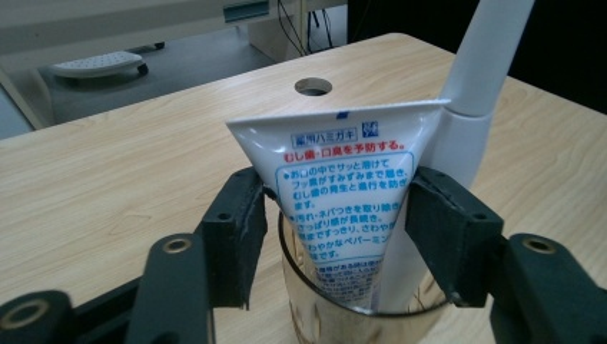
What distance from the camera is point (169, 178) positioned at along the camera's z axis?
0.925 ft

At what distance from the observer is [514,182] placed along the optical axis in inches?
11.05

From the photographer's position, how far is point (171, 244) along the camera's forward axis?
0.222 feet

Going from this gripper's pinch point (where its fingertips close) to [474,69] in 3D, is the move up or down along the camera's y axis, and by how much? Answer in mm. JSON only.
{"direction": "up", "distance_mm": 39}

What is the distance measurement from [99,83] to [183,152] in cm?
158.4

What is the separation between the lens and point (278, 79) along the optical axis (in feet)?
1.381

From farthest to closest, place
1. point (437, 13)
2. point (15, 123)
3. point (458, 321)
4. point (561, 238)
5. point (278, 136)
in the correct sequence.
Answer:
1. point (15, 123)
2. point (437, 13)
3. point (561, 238)
4. point (458, 321)
5. point (278, 136)

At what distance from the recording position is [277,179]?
0.089 m

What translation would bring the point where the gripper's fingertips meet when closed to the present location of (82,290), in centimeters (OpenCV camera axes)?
(-15.7, 7.1, 9.2)

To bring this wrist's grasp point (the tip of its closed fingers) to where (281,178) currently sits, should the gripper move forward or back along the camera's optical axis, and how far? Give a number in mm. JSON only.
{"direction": "back", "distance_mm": 24}

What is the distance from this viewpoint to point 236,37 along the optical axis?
1986 mm

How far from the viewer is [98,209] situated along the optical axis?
0.255 m

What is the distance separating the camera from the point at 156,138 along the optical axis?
32.5 cm

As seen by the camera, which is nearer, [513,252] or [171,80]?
[513,252]

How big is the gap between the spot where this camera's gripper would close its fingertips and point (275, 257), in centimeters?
12.7

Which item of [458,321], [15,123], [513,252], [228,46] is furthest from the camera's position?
[228,46]

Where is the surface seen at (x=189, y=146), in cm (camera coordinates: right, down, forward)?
(-11.6, -2.6, 31.5)

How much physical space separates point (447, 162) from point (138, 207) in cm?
24.5

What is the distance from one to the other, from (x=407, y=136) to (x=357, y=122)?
0.015 meters

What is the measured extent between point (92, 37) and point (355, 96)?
3.656 ft

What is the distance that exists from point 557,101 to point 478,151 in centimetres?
40.0

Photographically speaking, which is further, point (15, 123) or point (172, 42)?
point (172, 42)

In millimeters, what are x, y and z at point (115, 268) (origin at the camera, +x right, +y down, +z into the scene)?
(-132, 68, 216)

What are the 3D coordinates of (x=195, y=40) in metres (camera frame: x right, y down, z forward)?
(-0.683, -0.827, 1.949)

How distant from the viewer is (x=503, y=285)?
0.217ft

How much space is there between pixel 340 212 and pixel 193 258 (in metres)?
0.043

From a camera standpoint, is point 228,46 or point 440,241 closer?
point 440,241
